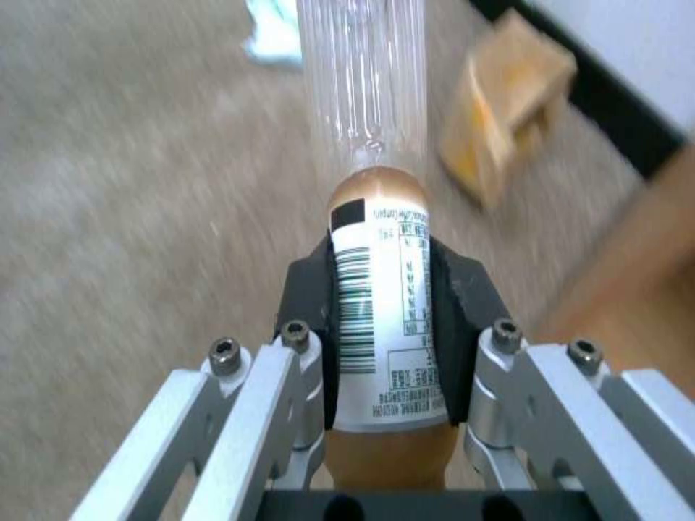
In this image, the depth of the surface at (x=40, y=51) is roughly 41.3 centimetres.
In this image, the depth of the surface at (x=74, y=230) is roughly 32.2 centimetres.
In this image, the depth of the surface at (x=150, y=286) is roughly 30.9 centimetres.
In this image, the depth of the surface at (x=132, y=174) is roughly 35.7 centimetres.
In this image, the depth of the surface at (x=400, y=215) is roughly 11.3 centimetres.
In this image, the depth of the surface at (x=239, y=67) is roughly 45.6 centimetres.
